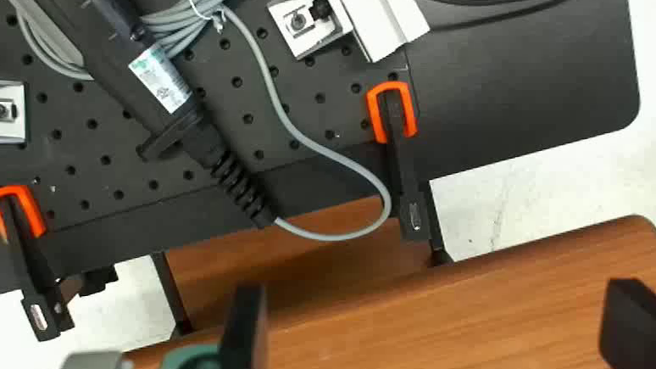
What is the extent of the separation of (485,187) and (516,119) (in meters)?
0.71

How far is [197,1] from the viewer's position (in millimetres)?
401

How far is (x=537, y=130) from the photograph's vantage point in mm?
432

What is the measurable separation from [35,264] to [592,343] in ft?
1.32

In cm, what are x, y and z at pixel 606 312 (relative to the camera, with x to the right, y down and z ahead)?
(7.3, 3.4, 16.0)

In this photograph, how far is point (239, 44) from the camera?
1.370ft

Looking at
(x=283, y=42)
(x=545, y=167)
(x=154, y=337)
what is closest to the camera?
(x=283, y=42)

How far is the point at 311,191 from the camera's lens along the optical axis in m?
0.44

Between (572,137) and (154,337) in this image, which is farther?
(154,337)

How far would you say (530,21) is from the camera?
1.374 ft

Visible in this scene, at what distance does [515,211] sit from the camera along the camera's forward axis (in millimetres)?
1132

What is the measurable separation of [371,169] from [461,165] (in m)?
0.06

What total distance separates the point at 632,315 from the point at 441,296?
29.3cm

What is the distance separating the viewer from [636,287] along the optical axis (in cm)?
14.8

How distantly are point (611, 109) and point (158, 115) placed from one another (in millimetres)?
302

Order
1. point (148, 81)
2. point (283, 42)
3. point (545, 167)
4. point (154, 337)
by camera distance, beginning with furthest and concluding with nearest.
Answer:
point (154, 337)
point (545, 167)
point (283, 42)
point (148, 81)

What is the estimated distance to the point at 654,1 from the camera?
1.06 m

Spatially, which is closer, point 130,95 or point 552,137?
point 130,95

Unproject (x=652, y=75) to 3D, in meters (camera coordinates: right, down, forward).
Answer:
(0.559, -0.186, 1.088)

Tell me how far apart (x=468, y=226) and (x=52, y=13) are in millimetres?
885

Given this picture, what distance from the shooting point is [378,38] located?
401mm

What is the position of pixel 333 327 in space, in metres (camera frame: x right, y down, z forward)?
(0.004, 0.101, 0.435)

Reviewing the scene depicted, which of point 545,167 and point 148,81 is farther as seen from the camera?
point 545,167
